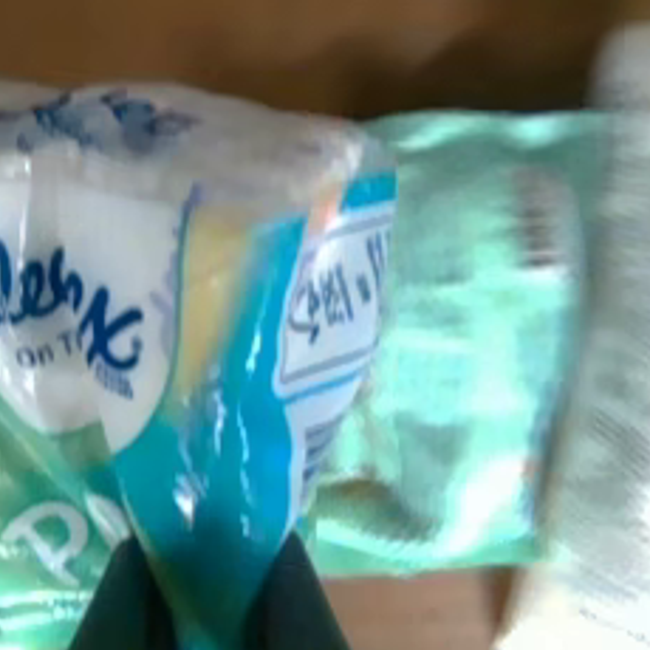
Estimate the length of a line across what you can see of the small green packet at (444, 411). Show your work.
Physical size: about 11.4 cm
Edge pixels: (419, 572), (493, 115)
Size in the image = sqrt((493 - 419)^2 + (572 - 115)^2) = 463 px
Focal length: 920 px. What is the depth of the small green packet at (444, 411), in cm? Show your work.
Distance from the camera = focal length * physical size / size in the image = 920 * 11.4 / 463 = 22.7 cm
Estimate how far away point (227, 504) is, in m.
0.084
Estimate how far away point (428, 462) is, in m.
0.216
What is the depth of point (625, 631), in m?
0.231
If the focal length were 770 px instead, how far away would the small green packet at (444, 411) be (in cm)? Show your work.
Distance from the camera = focal length * physical size / size in the image = 770 * 11.4 / 463 = 19.0 cm
